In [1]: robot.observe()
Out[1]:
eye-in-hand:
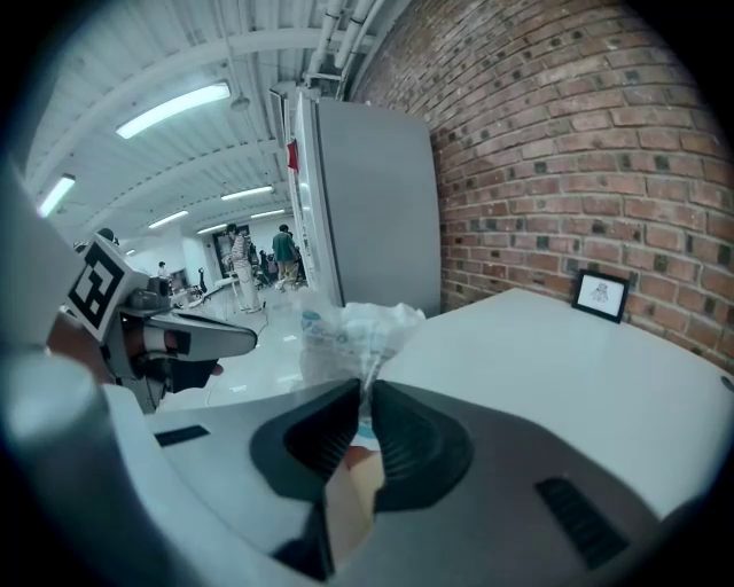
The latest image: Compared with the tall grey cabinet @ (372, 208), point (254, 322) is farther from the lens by 1747 millimetres.
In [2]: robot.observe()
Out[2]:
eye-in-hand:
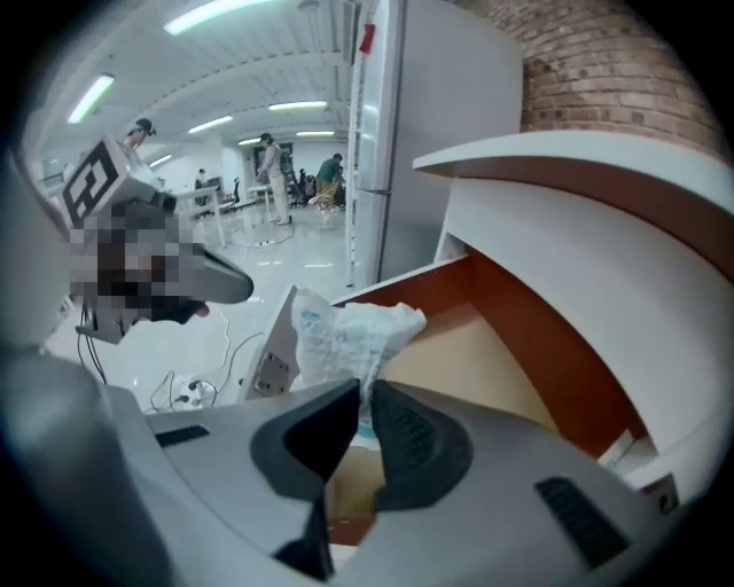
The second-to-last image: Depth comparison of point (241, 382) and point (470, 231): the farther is point (241, 382).
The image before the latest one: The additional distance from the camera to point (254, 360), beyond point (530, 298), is 1048 millimetres.
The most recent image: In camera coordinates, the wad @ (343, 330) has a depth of 114 millimetres.
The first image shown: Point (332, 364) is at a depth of 114 millimetres.
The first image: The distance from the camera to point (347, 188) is 531 millimetres.
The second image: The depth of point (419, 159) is 182 millimetres.
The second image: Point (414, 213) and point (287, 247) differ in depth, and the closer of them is point (414, 213).
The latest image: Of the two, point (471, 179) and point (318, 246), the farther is point (318, 246).
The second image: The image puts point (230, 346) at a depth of 807 millimetres.
